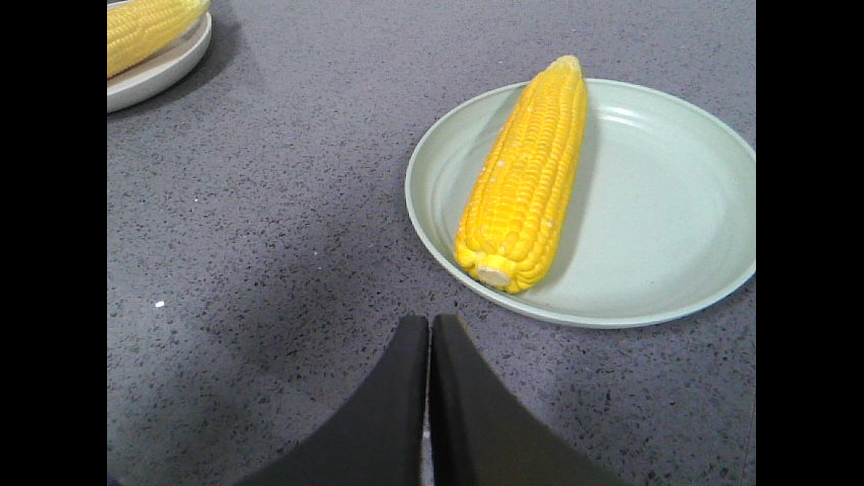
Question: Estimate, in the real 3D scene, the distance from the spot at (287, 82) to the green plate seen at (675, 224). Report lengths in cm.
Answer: A string stretched from the spot at (287, 82) to the green plate seen at (675, 224) would measure 30.5 cm.

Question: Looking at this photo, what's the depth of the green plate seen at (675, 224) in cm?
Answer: In camera coordinates, the green plate seen at (675, 224) has a depth of 28.5 cm.

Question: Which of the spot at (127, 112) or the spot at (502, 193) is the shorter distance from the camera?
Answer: Of the spot at (502, 193) and the spot at (127, 112), the one nearer the lens is the spot at (502, 193).

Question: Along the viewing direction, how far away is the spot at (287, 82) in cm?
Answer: The scene depth at the spot at (287, 82) is 40.8 cm.

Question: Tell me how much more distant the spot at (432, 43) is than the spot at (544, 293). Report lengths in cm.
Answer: The distance from the camera to the spot at (432, 43) minus the distance to the spot at (544, 293) comes out to 18.1 cm.

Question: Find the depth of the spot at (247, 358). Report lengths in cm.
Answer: The range from the camera to the spot at (247, 358) is 24.9 cm.

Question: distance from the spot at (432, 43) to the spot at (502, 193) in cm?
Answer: Going straight from the spot at (432, 43) to the spot at (502, 193) covers 23.3 cm.

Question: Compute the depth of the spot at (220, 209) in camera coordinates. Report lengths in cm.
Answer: The spot at (220, 209) has a depth from the camera of 31.9 cm.

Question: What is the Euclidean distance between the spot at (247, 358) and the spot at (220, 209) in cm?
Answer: From the spot at (247, 358) to the spot at (220, 209) it is 11.2 cm.

